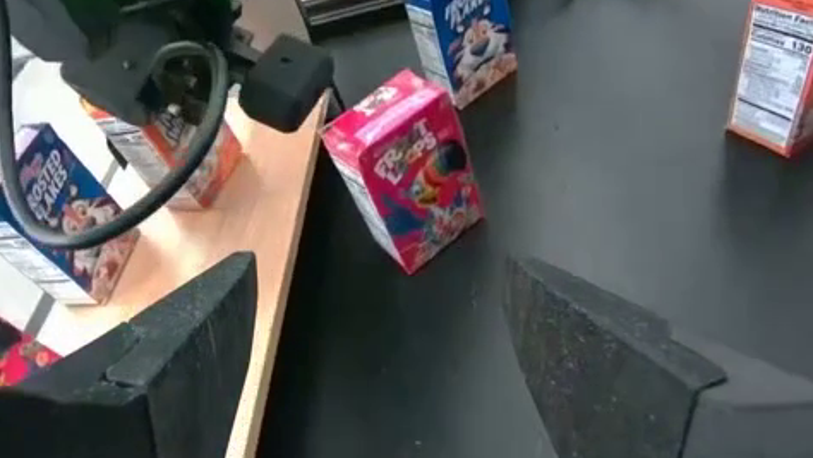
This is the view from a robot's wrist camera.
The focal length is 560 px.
Query: If I wanted my jaws lined up with the red box near <397, 144>, how far would I slide sideways?
A. left by 28 millimeters B. right by 28 millimeters
Result: B
Query: How far to the left or right of where the gripper is pointing is the orange box near <808, 59>?
A. right by 256 millimeters B. left by 256 millimeters
Result: A
Query: As seen by the hand camera, should the hand move up or down to line up on the orange box near <808, 59>?
A. up B. down
Result: A
